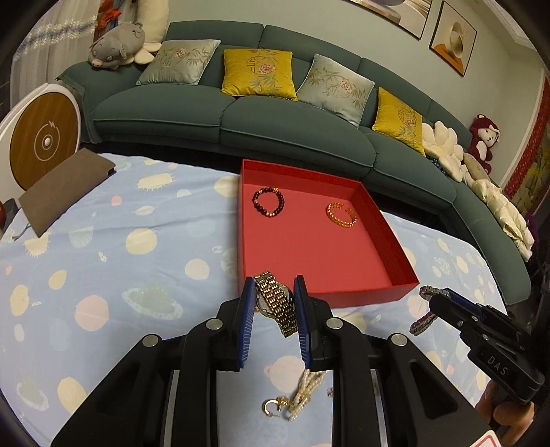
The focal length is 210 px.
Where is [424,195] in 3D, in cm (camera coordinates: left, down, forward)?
(-80.1, -19.5, 94.3)

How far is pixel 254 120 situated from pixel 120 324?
0.82 m

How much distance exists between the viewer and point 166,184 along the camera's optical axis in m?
0.32

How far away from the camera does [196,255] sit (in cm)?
24.6

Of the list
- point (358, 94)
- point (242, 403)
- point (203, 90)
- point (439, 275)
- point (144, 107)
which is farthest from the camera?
point (358, 94)

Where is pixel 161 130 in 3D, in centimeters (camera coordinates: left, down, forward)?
(48.8, -42.6, 74.0)

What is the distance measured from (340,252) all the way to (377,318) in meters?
0.12

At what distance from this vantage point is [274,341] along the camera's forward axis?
0.20 metres

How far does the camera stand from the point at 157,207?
0.28 meters

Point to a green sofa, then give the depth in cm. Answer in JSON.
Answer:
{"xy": [240, 113], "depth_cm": 76.8}

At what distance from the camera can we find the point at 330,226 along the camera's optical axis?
0.35 meters

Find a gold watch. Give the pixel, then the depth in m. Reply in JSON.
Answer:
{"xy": [277, 304], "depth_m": 0.116}

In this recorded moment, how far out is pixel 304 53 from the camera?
102.0 centimetres

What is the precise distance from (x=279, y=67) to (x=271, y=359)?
4.273ft

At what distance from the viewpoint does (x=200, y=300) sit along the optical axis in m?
0.21

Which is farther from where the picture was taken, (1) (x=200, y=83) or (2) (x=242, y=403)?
(1) (x=200, y=83)

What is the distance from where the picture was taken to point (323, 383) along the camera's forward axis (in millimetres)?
174

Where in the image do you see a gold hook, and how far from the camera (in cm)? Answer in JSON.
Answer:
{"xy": [265, 406], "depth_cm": 14.7}

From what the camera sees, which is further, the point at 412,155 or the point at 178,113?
the point at 412,155

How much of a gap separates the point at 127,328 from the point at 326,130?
94.1 cm

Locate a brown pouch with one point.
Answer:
(65, 193)
